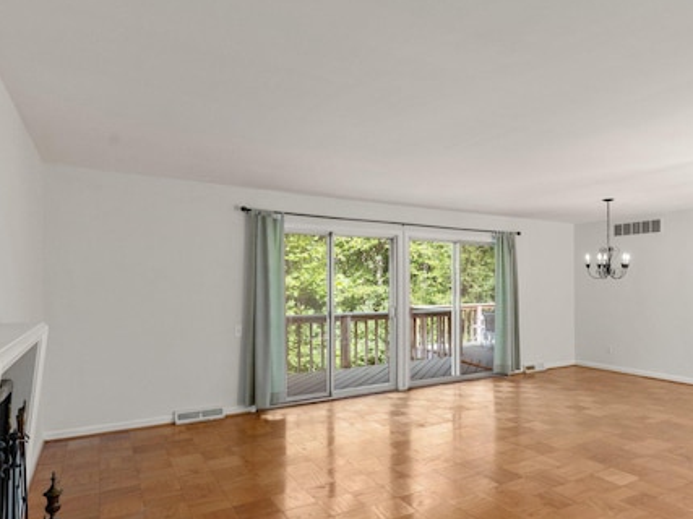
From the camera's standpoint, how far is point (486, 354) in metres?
7.32

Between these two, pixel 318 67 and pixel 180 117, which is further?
pixel 180 117

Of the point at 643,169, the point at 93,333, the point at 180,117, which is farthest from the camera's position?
the point at 93,333

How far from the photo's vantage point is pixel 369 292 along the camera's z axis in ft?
20.3

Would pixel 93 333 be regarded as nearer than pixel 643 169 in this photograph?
No

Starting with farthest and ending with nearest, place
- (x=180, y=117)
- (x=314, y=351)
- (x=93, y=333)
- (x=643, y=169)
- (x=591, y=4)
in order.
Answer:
1. (x=314, y=351)
2. (x=93, y=333)
3. (x=643, y=169)
4. (x=180, y=117)
5. (x=591, y=4)

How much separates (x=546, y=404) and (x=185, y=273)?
4.22m

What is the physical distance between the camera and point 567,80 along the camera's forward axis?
2326mm

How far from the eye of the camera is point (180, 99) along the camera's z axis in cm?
290

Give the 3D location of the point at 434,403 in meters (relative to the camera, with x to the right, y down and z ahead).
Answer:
(1.06, 1.70, 5.53)

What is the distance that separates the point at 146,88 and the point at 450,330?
531 centimetres

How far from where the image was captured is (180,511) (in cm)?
312

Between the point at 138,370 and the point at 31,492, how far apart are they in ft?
4.85

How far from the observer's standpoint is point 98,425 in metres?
4.76

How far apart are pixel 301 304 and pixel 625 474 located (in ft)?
12.5

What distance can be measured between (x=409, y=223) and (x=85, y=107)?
399 cm

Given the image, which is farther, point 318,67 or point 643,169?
point 643,169

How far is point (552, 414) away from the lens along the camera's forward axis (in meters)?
4.85

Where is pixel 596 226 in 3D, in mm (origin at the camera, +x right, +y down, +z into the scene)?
(4151, -553, 7422)

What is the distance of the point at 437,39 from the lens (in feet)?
6.63

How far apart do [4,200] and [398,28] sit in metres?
2.26

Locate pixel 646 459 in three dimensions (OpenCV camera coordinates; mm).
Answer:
(2397, 1602, 3472)

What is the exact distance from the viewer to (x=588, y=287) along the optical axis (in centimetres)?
752
